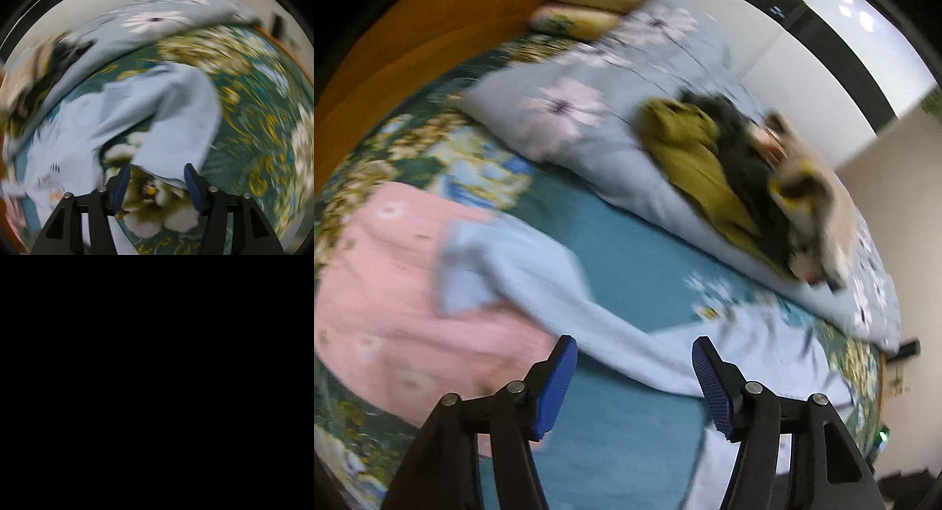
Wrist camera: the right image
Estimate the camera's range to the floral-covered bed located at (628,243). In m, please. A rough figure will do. 0.33 meters
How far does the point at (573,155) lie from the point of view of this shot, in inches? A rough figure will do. 11 inches
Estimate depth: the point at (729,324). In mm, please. 339 millimeters
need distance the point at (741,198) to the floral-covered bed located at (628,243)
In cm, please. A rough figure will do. 19 centimeters
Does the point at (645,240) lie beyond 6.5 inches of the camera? Yes
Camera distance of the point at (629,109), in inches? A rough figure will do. 13 inches
